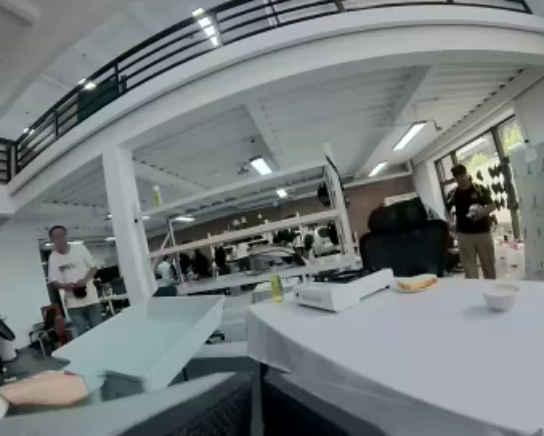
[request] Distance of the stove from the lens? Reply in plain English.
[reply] The camera is 0.79 m from the stove.
